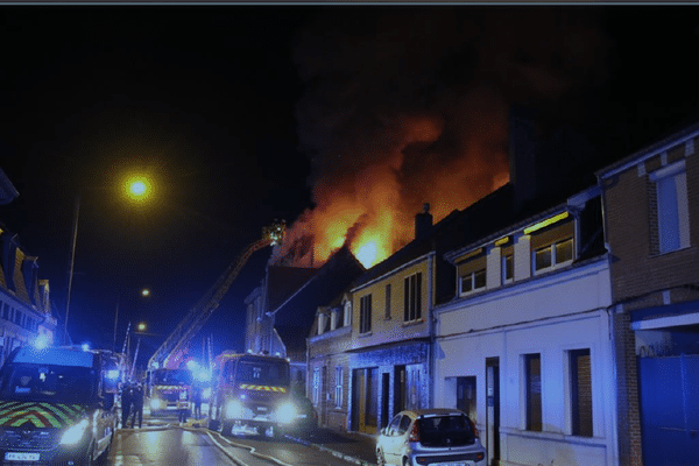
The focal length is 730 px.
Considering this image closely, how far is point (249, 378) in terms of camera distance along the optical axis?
1012 inches

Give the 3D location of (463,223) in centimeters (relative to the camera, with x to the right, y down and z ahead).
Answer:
(374, -33, 2394)

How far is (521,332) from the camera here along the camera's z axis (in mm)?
17547

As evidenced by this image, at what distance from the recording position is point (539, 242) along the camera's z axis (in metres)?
17.4

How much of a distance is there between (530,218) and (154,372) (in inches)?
965

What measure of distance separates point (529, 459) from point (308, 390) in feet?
74.9

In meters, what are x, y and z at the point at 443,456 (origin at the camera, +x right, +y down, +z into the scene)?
(1.82, 4.34, 14.16)

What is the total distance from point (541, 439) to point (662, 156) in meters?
6.91

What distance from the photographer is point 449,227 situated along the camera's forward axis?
77.0 feet

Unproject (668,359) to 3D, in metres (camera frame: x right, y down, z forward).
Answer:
(5.59, 2.22, 12.76)

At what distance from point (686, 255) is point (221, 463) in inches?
433

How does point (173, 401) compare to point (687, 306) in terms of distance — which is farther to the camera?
point (173, 401)

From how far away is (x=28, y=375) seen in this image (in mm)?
14445

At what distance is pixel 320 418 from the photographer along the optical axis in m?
34.6

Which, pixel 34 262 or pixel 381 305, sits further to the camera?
pixel 34 262

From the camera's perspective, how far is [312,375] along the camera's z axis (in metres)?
38.1

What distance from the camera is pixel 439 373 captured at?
22078 millimetres

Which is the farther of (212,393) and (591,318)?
(212,393)

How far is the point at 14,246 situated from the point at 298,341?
1873 cm

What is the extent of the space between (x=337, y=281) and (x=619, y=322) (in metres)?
33.3

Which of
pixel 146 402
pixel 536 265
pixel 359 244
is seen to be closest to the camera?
pixel 536 265

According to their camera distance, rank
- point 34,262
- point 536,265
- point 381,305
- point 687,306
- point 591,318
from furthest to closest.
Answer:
point 34,262 → point 381,305 → point 536,265 → point 591,318 → point 687,306

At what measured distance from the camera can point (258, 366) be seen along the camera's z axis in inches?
1022
